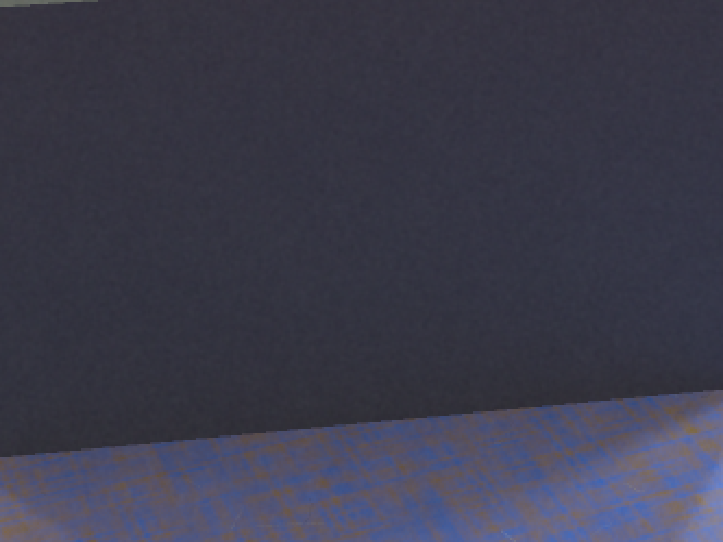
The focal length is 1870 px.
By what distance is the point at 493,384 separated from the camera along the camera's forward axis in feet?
2.92

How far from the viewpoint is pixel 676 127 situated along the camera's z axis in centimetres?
83.4

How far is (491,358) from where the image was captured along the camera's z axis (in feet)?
2.89

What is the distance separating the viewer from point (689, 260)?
0.87 metres

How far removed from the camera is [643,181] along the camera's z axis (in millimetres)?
846
